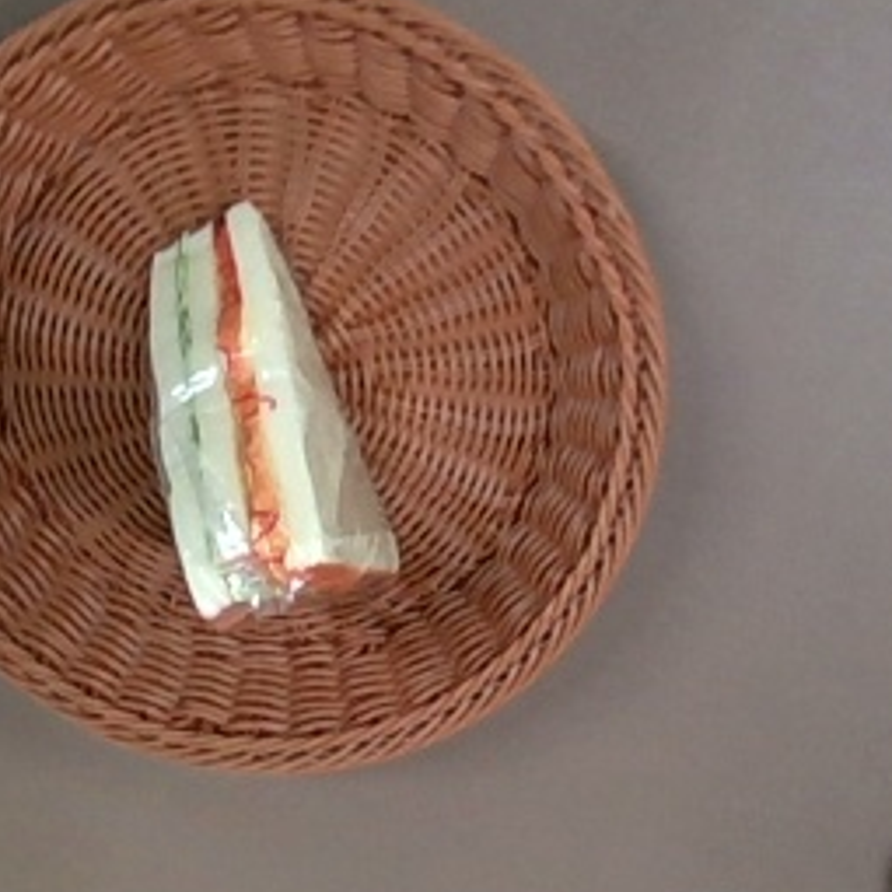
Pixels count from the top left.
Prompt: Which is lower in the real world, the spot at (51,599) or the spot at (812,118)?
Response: spot at (812,118)

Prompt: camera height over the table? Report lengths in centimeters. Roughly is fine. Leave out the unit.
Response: 52

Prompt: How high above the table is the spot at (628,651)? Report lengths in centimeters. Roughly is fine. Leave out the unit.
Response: 0

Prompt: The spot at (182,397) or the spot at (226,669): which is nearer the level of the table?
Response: spot at (226,669)

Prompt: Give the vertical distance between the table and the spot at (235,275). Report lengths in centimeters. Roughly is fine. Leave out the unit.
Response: 5

